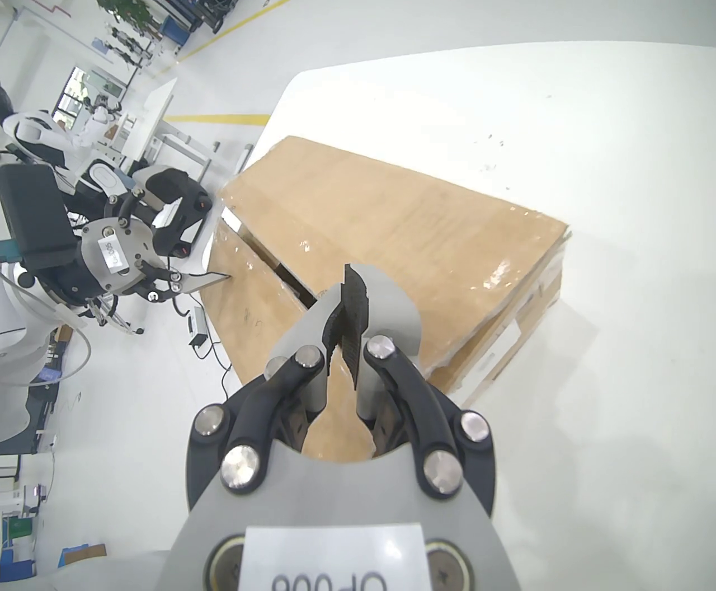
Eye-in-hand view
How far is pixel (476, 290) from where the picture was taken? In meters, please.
0.140
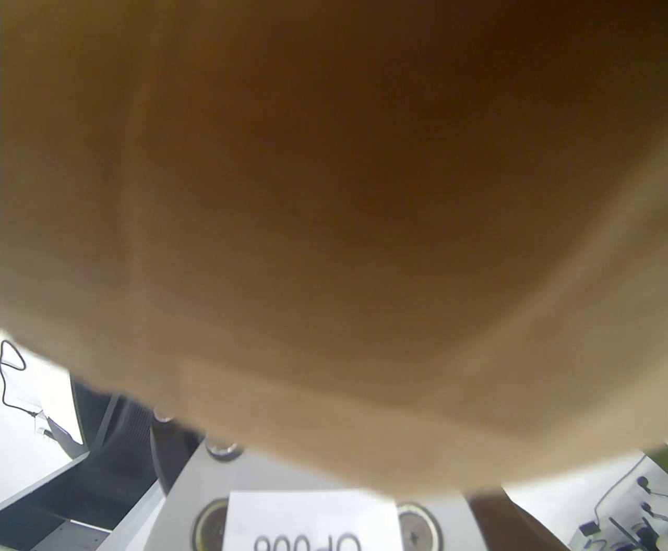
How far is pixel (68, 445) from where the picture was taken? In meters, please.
0.574
